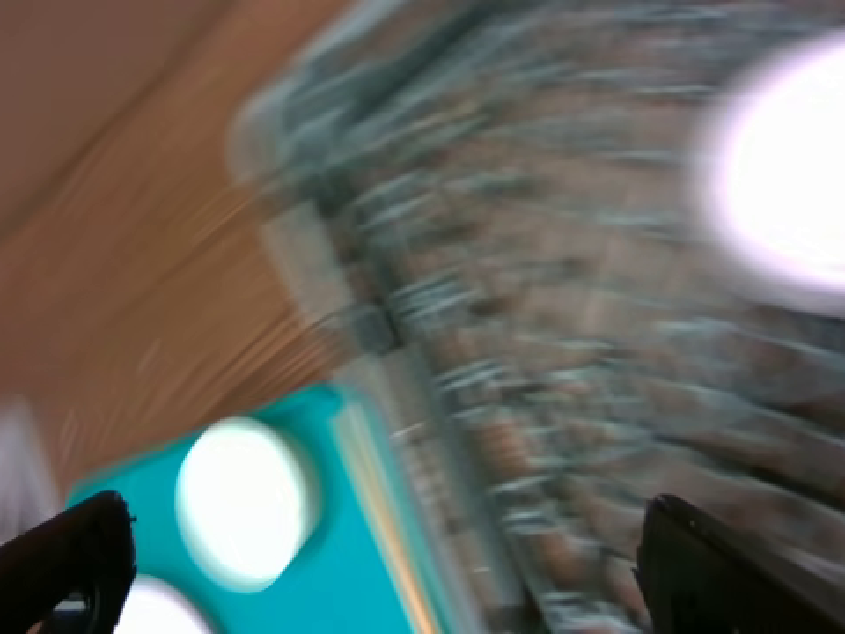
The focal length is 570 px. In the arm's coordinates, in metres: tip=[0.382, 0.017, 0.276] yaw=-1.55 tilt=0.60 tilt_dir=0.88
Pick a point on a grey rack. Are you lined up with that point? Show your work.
Grey rack: pixel (583, 353)
Spot straight below the gripper: (601, 354)
Gap right in the image ~ -0.010 m
Gap up in the image ~ 0.000 m
Image right, in the arm's axes = (cos(yaw), sin(yaw)) = (cos(-1.55), sin(-1.55)) = (0.021, -1.000)
Image up, in the arm's axes = (-sin(yaw), cos(yaw)) = (1.000, 0.021)
Move = gap right * image right + gap up * image up = -0.010 * (0.021, -1.000) + 0.000 * (1.000, 0.021) = (0.000, 0.010) m
Target = tip + move = (0.382, 0.017) + (0.000, 0.010) = (0.382, 0.027) m
Length of the move = sqrt(0.000**2 + 0.010**2) = 0.010 m
Lined up (within 0.02 m)? 0.010 < 0.02, so yes
